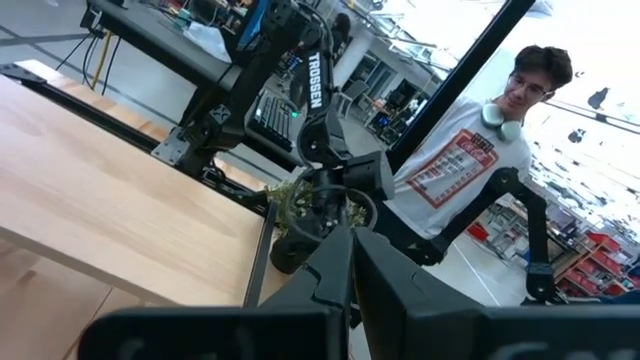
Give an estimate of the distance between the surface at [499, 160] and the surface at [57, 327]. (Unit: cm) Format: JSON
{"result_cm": 138.5}
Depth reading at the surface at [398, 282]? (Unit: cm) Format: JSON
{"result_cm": 6.6}
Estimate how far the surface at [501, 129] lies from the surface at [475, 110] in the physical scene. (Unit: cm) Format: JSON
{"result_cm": 12.7}
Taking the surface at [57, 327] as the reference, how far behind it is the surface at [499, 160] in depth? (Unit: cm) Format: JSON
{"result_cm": 94.1}
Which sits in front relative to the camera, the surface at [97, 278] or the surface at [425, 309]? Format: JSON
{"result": "surface at [425, 309]"}
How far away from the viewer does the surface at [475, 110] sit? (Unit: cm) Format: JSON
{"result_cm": 132.0}
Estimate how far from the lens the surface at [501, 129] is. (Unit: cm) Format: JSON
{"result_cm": 127.4}
